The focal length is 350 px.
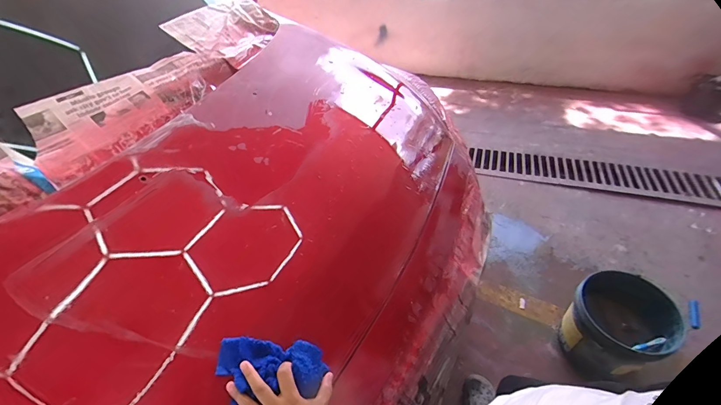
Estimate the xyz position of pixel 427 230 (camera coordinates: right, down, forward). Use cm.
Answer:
(18.2, 7.6, 94.1)

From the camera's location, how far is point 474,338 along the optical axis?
4.993ft

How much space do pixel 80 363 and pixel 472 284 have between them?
34.00 inches

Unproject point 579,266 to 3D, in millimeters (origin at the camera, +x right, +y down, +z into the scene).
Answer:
(1111, 325, 1764)

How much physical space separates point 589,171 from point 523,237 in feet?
2.927

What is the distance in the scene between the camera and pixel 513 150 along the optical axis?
8.169 feet

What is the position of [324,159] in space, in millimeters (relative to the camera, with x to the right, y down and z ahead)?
(-92, -113, 899)

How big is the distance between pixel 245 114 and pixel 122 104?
31.8cm

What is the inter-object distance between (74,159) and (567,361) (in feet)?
5.864

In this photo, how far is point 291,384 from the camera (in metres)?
0.576

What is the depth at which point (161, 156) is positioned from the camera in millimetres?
877

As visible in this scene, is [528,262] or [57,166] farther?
[528,262]

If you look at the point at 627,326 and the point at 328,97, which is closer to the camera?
the point at 328,97

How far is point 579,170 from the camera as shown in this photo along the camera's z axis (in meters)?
2.314

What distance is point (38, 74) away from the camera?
5.825ft

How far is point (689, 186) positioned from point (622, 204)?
1.832 feet

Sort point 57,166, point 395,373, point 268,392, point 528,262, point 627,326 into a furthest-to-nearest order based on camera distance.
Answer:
point 528,262
point 627,326
point 57,166
point 395,373
point 268,392

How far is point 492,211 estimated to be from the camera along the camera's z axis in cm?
198.6

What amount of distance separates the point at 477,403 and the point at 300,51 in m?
1.474

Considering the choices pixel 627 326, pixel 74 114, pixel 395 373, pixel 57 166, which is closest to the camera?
pixel 395 373

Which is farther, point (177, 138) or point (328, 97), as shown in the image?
point (328, 97)

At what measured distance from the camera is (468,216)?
40.39 inches

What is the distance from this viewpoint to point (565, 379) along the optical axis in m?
1.395
